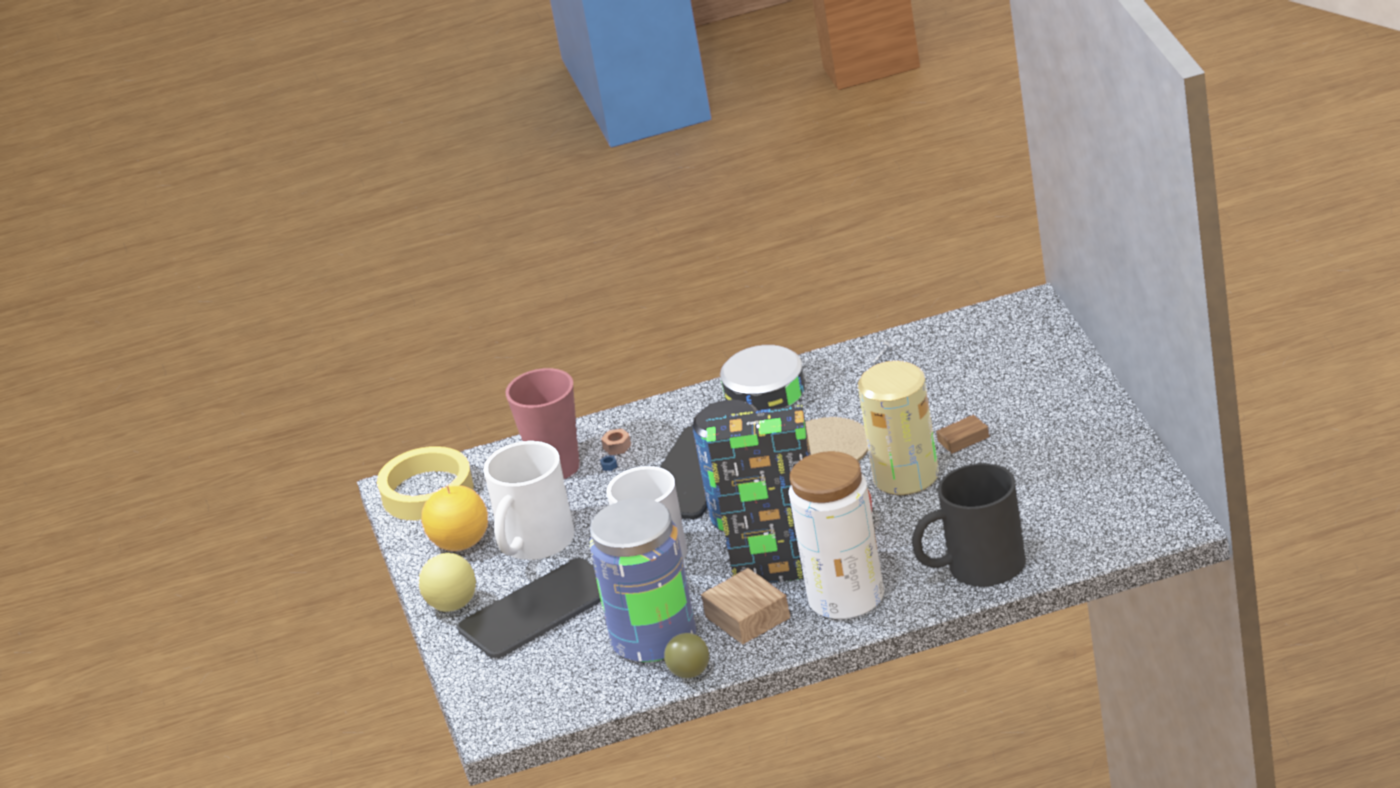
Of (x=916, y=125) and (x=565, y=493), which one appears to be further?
(x=916, y=125)

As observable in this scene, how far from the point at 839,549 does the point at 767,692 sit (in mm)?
153

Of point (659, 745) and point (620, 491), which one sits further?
point (659, 745)

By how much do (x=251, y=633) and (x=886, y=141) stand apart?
4.564 ft

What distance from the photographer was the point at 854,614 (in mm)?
3896

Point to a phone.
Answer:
(533, 609)

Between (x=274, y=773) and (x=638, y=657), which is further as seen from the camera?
(x=274, y=773)

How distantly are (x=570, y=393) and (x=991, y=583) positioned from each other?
0.498 metres

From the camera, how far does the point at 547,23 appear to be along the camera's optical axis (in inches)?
265.56

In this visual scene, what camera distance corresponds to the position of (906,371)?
4021mm

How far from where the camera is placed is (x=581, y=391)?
581.1 centimetres

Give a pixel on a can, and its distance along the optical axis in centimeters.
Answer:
(898, 427), 400.9 centimeters

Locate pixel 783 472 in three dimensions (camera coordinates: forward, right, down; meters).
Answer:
(3.898, 0.080, 0.075)

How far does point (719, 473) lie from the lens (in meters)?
3.898

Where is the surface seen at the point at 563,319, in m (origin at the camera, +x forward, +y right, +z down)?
(5.978, -0.200, -0.109)

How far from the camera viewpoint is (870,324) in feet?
19.157

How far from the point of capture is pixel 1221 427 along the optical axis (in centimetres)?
384.0

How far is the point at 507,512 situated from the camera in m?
4.041

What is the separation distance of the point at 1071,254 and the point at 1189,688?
46.7 cm
